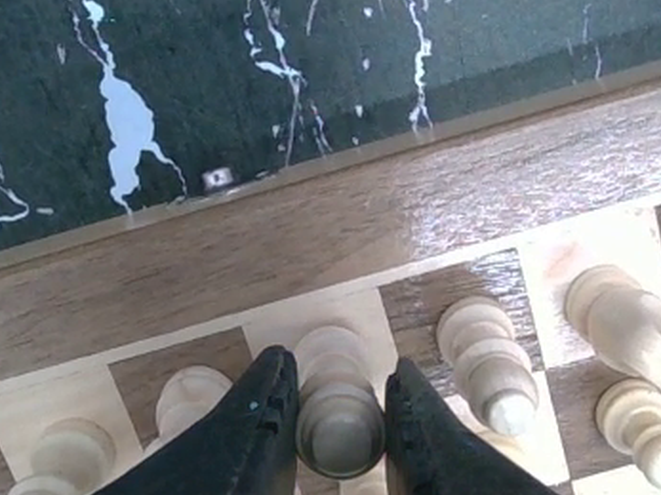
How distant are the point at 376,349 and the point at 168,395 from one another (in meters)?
0.05

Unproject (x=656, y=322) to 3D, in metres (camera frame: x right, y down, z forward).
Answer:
(0.060, 0.014, 0.149)

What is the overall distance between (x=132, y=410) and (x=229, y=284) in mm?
37

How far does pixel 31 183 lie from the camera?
0.19 meters

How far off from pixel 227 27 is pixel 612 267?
0.10 metres

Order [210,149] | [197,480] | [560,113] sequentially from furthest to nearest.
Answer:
[210,149]
[560,113]
[197,480]

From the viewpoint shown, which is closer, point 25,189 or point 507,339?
point 507,339

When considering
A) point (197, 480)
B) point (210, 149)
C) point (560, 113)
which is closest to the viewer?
point (197, 480)

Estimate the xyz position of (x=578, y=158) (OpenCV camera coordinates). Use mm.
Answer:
(51, -18, 169)

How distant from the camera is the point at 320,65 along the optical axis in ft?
0.62

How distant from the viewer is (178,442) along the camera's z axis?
9.9cm

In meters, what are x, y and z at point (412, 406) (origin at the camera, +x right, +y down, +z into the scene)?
(0.011, 0.022, 0.112)

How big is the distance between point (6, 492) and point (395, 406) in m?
0.12

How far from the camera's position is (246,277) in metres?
0.17

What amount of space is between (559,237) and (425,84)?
47 mm

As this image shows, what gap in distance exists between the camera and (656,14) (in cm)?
18.6

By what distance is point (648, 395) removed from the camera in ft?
0.58

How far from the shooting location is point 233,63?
18.7 cm

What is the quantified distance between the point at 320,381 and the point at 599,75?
0.10m

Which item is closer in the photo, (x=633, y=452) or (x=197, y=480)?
(x=197, y=480)

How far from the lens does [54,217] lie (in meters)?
0.20

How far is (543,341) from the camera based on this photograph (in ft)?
0.59
